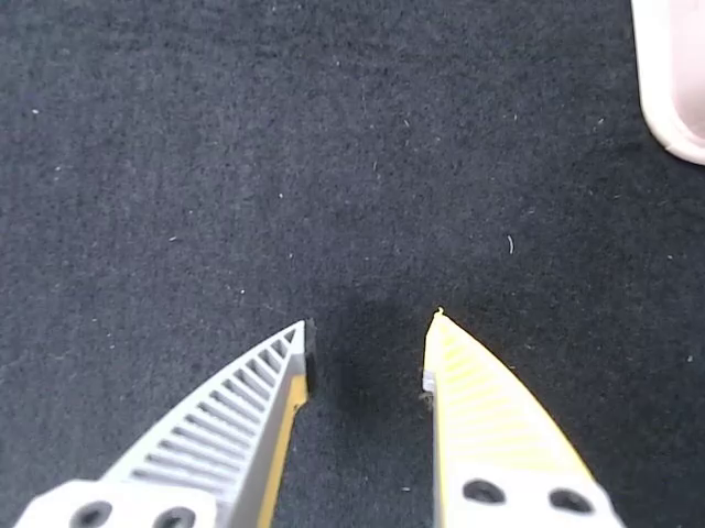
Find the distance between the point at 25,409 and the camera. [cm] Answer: Around 14.9 centimeters.
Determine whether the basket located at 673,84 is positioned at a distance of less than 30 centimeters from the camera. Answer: yes
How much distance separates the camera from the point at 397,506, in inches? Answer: Maybe 5.5 inches.
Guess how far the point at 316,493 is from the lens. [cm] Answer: Roughly 14.2 centimeters from the viewpoint.
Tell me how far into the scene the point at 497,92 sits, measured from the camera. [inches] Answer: Close to 5.9 inches.
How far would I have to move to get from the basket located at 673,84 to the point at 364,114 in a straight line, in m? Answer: About 0.089 meters.
